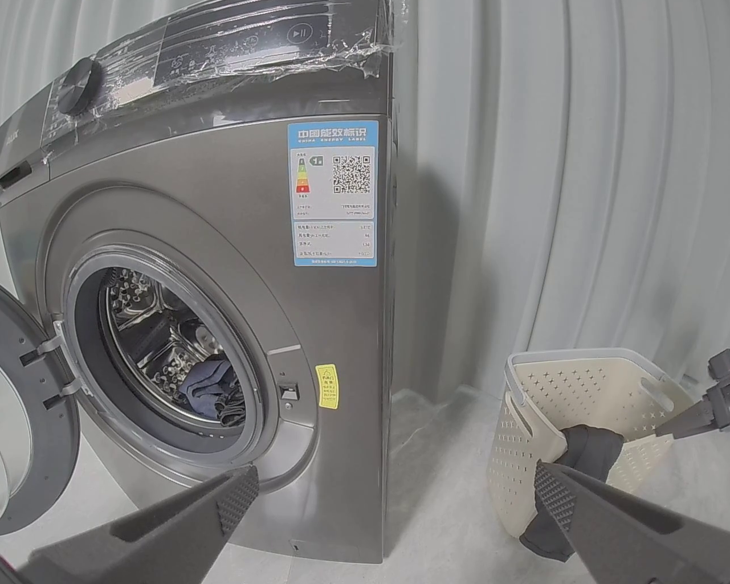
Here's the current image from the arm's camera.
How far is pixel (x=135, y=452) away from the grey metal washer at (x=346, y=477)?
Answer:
about 38.0 cm
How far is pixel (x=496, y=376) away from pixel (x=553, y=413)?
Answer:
about 28.1 cm
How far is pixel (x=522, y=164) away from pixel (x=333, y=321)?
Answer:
about 70.6 cm
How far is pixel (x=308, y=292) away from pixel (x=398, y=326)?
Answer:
about 64.0 cm
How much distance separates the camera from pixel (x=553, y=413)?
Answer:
about 60.4 cm
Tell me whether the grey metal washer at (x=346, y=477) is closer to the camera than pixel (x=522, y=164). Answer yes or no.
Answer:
yes
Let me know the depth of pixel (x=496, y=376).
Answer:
about 88.3 cm
